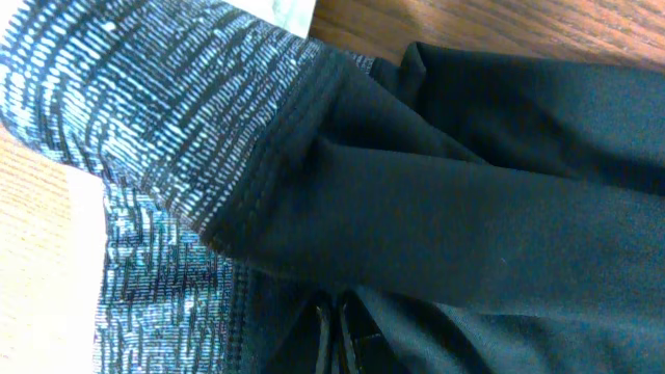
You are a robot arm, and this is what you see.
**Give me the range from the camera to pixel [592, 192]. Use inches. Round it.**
5 inches.

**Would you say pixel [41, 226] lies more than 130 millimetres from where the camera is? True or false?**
True.

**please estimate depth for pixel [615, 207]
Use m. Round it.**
0.14 metres.

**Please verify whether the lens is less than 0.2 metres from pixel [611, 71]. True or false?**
True.

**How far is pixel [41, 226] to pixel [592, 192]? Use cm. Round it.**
26 centimetres.

